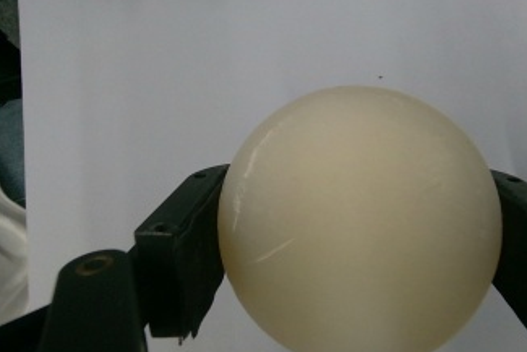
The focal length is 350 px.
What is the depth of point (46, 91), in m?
0.171
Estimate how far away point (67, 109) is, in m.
0.169
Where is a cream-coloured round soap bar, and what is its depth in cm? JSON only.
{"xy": [360, 223], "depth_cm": 7.3}
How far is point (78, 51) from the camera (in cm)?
17.3
